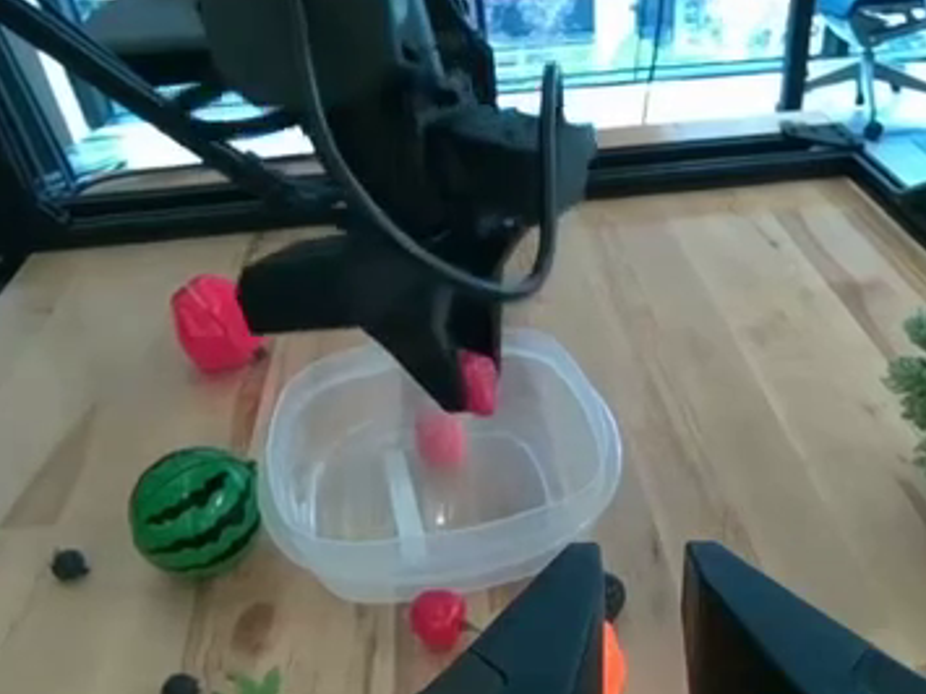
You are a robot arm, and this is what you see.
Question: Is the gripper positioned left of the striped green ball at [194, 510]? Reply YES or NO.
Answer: NO.

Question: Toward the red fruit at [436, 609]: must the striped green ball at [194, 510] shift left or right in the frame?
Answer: right

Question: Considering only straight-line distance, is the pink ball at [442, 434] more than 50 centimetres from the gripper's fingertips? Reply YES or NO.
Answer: NO.

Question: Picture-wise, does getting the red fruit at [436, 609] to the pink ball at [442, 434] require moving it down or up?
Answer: up

